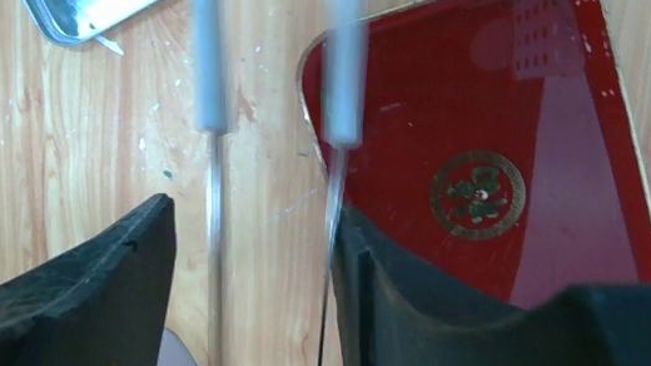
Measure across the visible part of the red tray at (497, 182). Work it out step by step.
True size ≈ 16.3 cm
Edges: (347, 183), (629, 116)
Size in the image = √((629 − 347)² + (183 − 116)²) = 290 px
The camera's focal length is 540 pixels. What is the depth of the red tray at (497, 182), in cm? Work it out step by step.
Distance from the camera = focal length × true size ÷ size in the image = 540 × 16.3 ÷ 290 = 30.4 cm
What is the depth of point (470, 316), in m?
0.07
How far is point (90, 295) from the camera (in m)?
0.08
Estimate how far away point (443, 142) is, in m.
0.32
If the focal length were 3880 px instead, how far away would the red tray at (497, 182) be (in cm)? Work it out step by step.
Distance from the camera = focal length × true size ÷ size in the image = 3880 × 16.3 ÷ 290 = 218.1 cm
